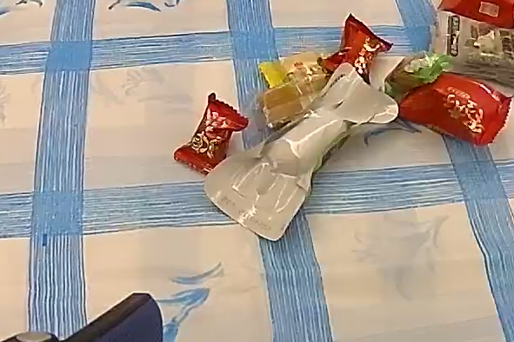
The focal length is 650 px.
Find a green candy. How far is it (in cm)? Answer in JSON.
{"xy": [414, 71], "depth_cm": 37.6}
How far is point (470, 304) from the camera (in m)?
0.327
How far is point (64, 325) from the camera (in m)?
0.279
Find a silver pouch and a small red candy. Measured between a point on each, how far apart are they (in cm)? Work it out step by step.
Silver pouch: at (297, 151), depth ≈ 33.6 cm
Small red candy: at (209, 144), depth ≈ 33.9 cm
Difference across the image ≈ 4.7 cm
Depth difference = 33.9 − 33.6 = 0.3 cm
Straight-line distance = √(difference across the image² + depth difference²) = √(4.7² + 0.3²) = 4.7 cm
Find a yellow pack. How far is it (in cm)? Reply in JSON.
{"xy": [294, 90], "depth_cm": 36.9}
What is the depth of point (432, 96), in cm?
37.4
